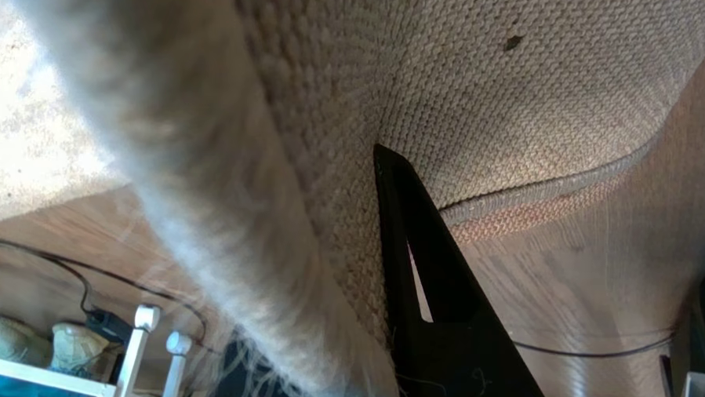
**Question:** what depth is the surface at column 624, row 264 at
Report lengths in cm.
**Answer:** 51.9 cm

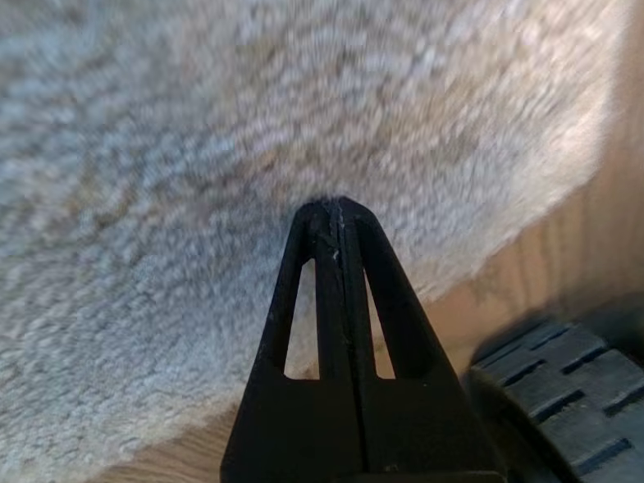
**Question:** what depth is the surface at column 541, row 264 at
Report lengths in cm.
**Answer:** 22.3 cm

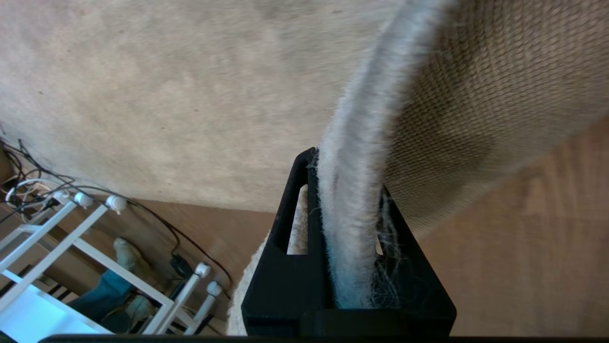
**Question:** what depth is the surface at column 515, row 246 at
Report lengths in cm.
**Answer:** 34.6 cm

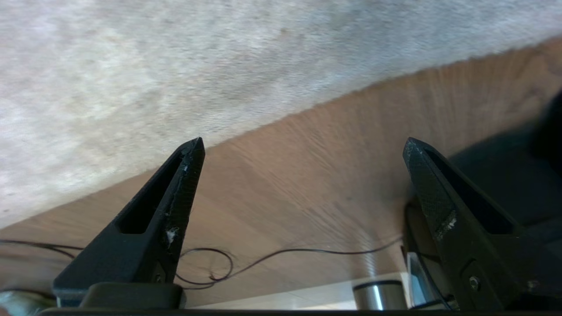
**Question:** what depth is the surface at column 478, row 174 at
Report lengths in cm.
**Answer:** 43.0 cm

